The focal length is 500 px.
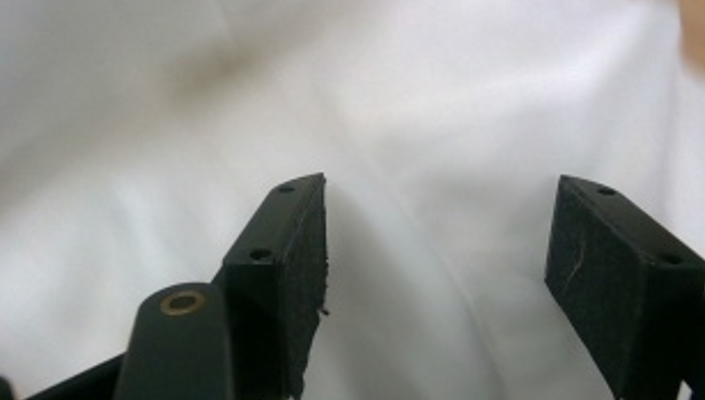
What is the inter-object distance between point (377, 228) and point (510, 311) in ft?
0.160

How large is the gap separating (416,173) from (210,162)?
0.077m

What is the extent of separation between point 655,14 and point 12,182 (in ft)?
0.868

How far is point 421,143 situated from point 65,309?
0.419 feet

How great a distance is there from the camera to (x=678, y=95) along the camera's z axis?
18.2cm

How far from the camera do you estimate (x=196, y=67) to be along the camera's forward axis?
0.213 metres

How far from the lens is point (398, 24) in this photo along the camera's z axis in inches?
8.34

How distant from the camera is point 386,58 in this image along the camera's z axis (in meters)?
0.203

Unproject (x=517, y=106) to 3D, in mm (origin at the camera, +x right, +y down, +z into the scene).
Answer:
(61, -34, 180)

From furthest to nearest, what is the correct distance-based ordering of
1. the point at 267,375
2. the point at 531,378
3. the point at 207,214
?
the point at 207,214
the point at 531,378
the point at 267,375

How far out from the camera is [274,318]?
74mm

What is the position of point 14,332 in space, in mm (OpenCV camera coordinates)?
(-102, 40, 160)

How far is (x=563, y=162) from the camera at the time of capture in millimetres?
169

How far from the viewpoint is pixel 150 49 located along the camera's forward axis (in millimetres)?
219

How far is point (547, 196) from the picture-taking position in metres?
0.163

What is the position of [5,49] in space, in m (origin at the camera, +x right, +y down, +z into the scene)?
(-0.144, -0.063, 0.217)

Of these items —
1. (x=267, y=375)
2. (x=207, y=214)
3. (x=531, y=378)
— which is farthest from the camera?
(x=207, y=214)

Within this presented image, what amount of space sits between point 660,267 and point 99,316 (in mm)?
156

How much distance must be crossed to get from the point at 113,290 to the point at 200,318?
0.116m

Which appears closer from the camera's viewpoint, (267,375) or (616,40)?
(267,375)

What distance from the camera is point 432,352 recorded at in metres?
0.141

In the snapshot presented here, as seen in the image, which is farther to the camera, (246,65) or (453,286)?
(246,65)
